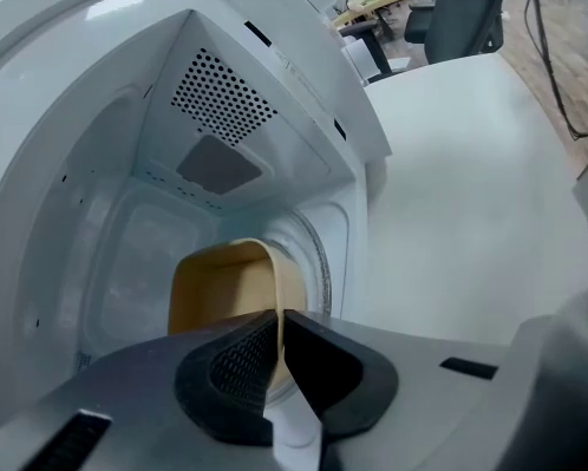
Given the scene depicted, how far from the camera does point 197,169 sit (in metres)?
0.178

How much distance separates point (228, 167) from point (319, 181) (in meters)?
0.095

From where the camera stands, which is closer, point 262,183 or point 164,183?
point 262,183

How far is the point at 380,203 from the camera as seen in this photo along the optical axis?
188mm

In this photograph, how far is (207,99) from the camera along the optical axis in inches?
3.72

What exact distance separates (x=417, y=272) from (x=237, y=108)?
0.202 metres

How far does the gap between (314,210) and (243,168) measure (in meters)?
0.085

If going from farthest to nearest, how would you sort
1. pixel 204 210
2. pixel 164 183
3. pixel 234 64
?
pixel 204 210 → pixel 164 183 → pixel 234 64

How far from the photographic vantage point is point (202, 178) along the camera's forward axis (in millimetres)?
197

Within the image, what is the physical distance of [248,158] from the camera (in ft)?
0.507

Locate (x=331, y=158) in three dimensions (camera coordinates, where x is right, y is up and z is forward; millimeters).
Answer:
(32, 65, 142)

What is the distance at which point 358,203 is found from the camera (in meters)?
0.162

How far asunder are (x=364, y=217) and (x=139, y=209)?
0.294 m

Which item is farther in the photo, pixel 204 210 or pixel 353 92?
pixel 204 210

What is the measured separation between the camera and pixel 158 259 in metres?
0.230

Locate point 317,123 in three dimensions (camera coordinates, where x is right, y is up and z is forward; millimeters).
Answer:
(17, 79, 111)

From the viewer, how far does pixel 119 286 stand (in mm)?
185
